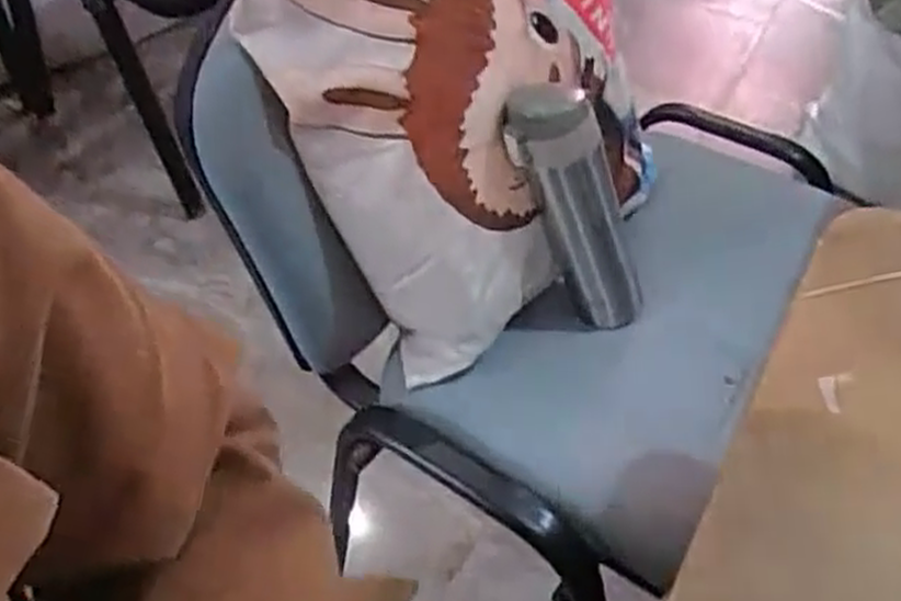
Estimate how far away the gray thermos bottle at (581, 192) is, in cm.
72.7
